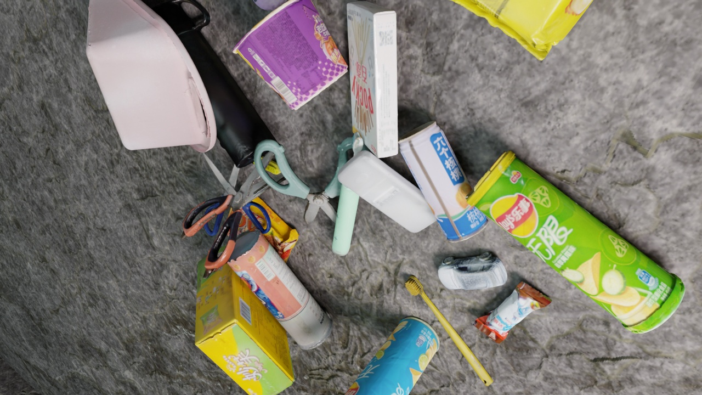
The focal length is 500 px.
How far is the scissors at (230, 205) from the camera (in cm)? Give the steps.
Edges: (204, 153), (204, 277)
True size across the line of sight ≈ 18.5 cm
Size in the image = 277 − 153 = 124 px
Depth = focal length × true size / size in the image = 500 × 18.5 / 124 = 74.6 cm
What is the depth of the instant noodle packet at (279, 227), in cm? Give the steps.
Edges: (243, 215), (294, 246)
True size across the line of sight ≈ 9.9 cm
Size in the image = √((294 − 243)² + (246 − 215)²) = 60 px
Depth = focal length × true size / size in the image = 500 × 9.9 / 60 = 82.5 cm
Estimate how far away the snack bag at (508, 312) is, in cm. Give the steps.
Edges: (486, 335), (539, 290)
True size across the line of sight ≈ 8.7 cm
Size in the image = √((539 − 486)² + (335 − 290)²) = 70 px
Depth = focal length × true size / size in the image = 500 × 8.7 / 70 = 62.1 cm
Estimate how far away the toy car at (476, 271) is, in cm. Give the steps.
Edges: (438, 276), (505, 268)
True size across the line of sight ≈ 8.5 cm
Size in the image = √((505 − 438)² + (276 − 268)²) = 67 px
Depth = focal length × true size / size in the image = 500 × 8.5 / 67 = 63.4 cm
